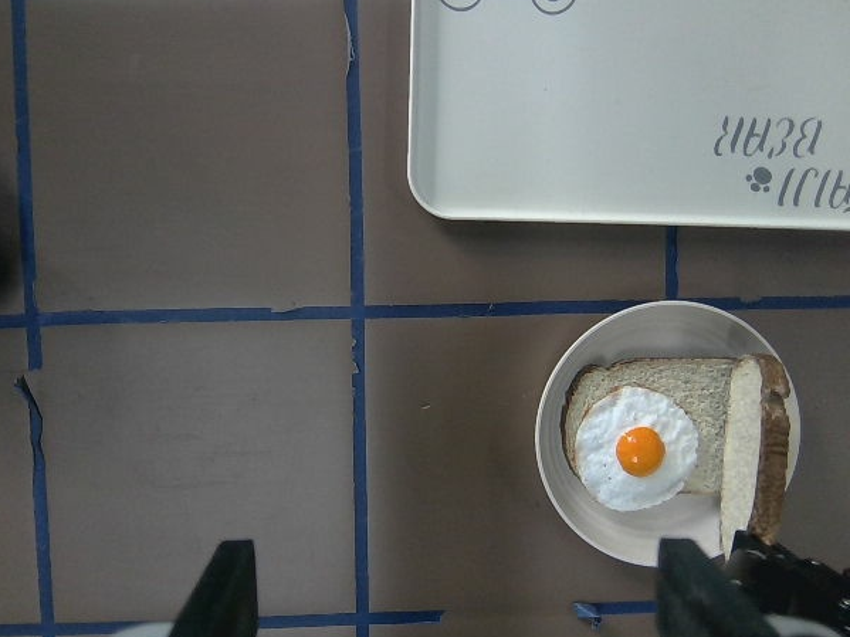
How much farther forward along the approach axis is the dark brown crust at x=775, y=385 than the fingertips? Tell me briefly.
265 millimetres more.

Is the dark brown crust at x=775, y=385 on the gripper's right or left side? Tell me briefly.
Right for the dark brown crust at x=775, y=385.

